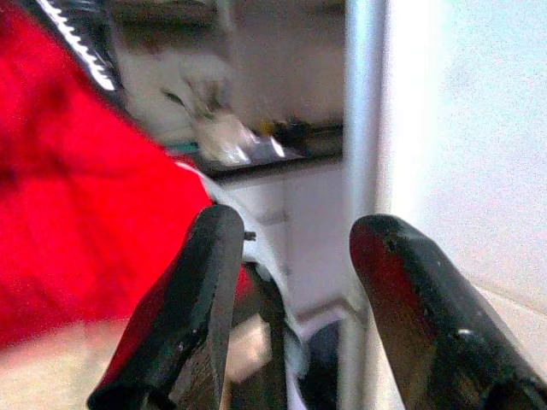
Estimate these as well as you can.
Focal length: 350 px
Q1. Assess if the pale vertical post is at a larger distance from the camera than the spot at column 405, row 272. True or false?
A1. true

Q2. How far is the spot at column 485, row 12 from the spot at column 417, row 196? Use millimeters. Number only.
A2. 118

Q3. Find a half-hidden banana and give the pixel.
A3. no half-hidden banana visible

